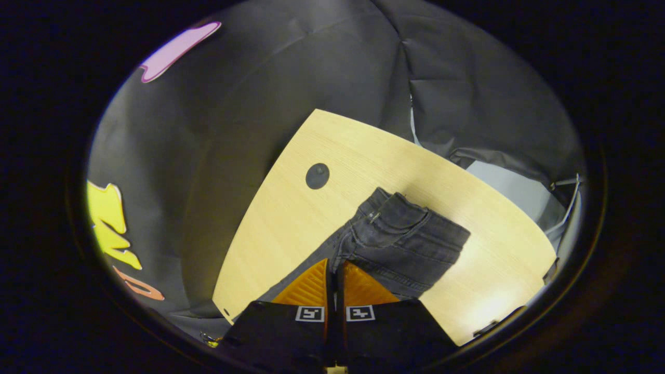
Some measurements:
Prompt: The dark denim jeans located at <400, 244> or point <430, 88>: which one is farther away from the camera? Answer in a sentence.
Response: Between point <430, 88> and the dark denim jeans located at <400, 244>, the one that lies farther from the camera is point <430, 88>.

Prompt: what is distance of point <459, 240> to the camera
[metres] Answer in a sentence.
Response: The distance between the lens and point <459, 240> is 0.168 m.

Prompt: Give me the range from the camera to point <411, 249>. [metres] Answer in a sentence.
Response: Relative to the camera, point <411, 249> sits at a depth of 0.181 m.

